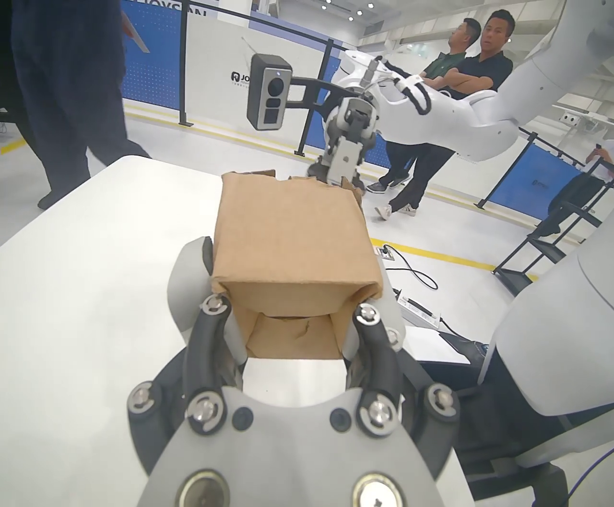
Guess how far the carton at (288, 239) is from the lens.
10.4 cm
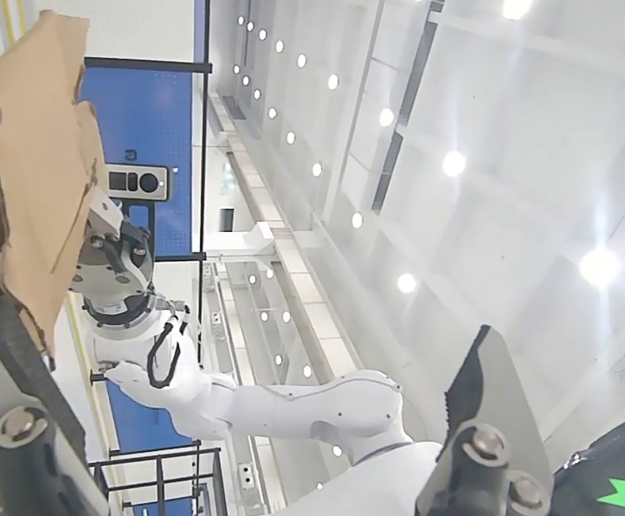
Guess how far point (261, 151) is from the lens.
781.5 cm
